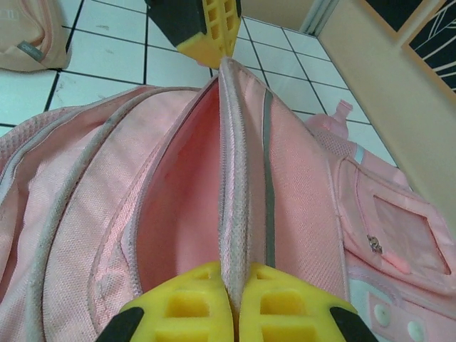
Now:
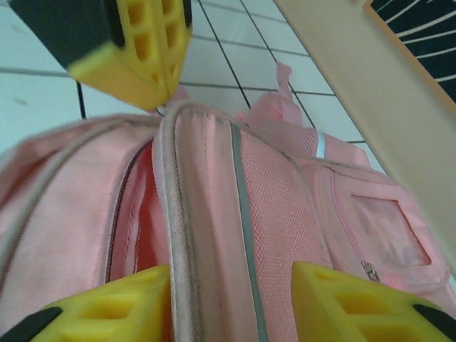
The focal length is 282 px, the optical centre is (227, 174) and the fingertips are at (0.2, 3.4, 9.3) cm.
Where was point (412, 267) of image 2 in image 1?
[426, 267]
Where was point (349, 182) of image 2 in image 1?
[374, 184]
